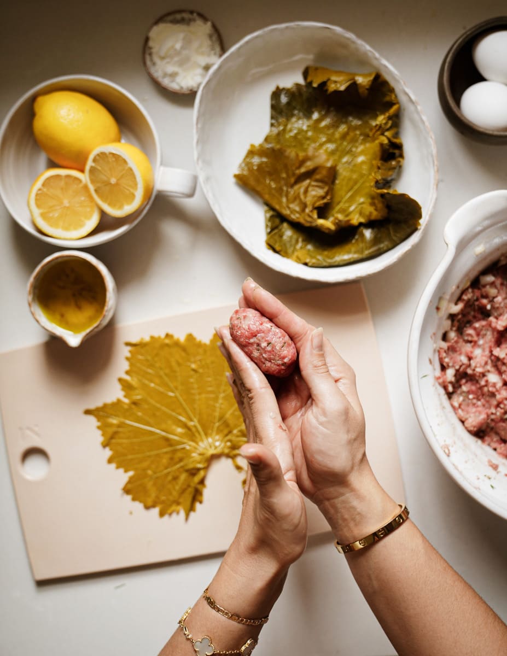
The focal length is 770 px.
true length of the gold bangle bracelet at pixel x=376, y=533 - 2.4 in
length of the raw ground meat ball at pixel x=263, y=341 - 2.6 in
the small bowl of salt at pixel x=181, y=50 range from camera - 28.1 in
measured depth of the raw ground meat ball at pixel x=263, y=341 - 24.0 in
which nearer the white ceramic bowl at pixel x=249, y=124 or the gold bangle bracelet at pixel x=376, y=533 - The gold bangle bracelet
